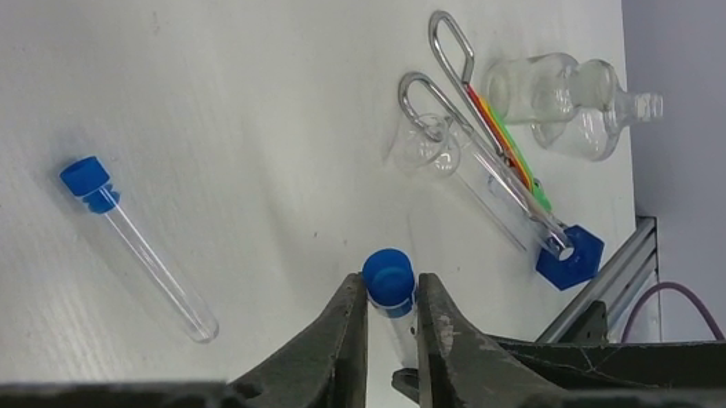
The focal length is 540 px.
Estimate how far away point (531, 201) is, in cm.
41.6
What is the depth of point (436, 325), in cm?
10.3
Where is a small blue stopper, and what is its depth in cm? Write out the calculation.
Position in the image: (86, 175)
Opposite edges: (74, 162), (109, 208)
Size in the image = √((109 - 74)² + (208 - 162)²) = 58 px
Physical size ≈ 1.8 cm
Distance from the camera = focal length · physical size / size in the image = 540 · 1.8 / 58 = 16.8 cm
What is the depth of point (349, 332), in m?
0.100
